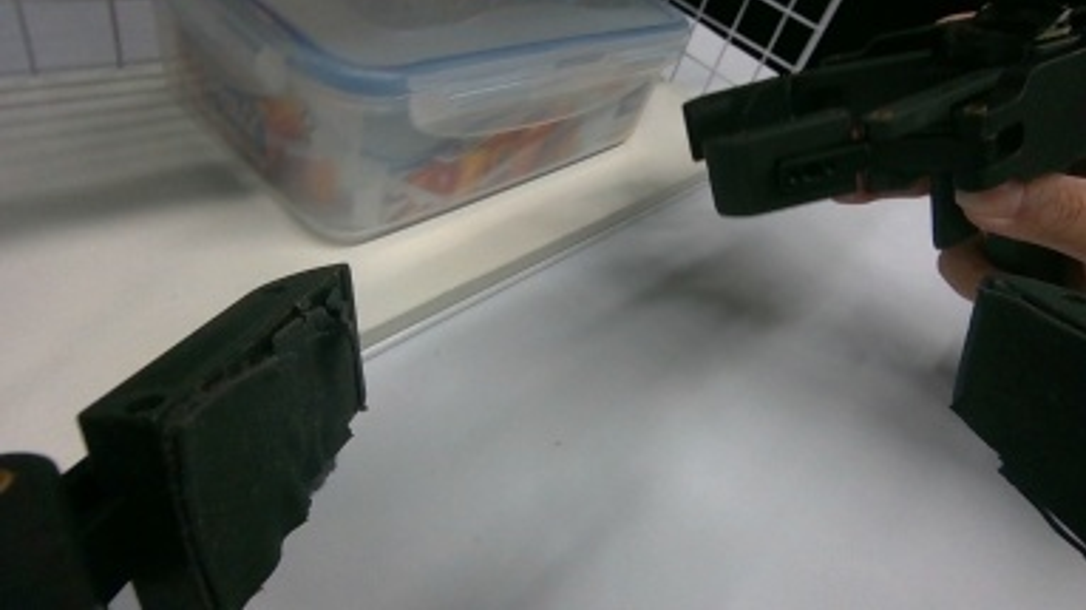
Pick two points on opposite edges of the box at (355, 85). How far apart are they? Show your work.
True size ≈ 19.0 cm
Opposite edges: (177, 85), (653, 85)
Apparent size = 653 − 177 = 476 px
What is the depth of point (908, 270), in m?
0.36
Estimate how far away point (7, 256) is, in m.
0.16
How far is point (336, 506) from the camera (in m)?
0.16
